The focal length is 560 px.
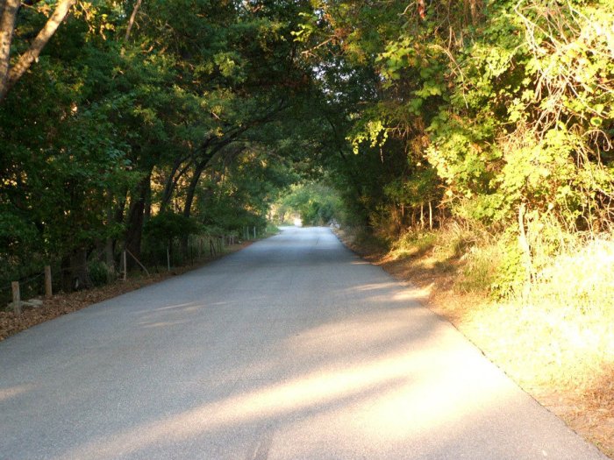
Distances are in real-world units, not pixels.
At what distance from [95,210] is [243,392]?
982cm

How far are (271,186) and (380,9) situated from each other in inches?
1291

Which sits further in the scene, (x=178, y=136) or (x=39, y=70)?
(x=178, y=136)

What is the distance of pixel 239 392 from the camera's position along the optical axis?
557 centimetres

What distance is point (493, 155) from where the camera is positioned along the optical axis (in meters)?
9.57

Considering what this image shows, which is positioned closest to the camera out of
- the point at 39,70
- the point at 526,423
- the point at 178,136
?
the point at 526,423

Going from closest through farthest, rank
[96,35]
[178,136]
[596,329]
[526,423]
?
[526,423]
[596,329]
[96,35]
[178,136]

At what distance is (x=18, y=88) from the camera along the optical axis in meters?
10.9

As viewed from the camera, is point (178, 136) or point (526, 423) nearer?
point (526, 423)

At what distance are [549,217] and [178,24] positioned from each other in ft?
38.3

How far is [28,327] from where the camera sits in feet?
32.1

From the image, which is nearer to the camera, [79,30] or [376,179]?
[79,30]

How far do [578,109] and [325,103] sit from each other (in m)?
14.9

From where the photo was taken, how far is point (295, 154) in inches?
1190

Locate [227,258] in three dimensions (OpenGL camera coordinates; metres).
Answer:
(-3.98, -1.41, -27.98)

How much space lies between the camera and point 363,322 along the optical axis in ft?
30.3

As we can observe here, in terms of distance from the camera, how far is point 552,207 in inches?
350

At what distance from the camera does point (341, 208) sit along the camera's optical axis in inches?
1778

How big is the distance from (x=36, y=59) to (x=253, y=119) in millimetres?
14997

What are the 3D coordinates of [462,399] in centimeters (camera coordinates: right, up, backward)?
(147, -160, -528)

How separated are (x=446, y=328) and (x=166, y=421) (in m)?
5.21

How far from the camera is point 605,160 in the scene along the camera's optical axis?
10.1 m

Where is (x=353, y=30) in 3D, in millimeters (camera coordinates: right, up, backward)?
(1086, 4629, -12906)
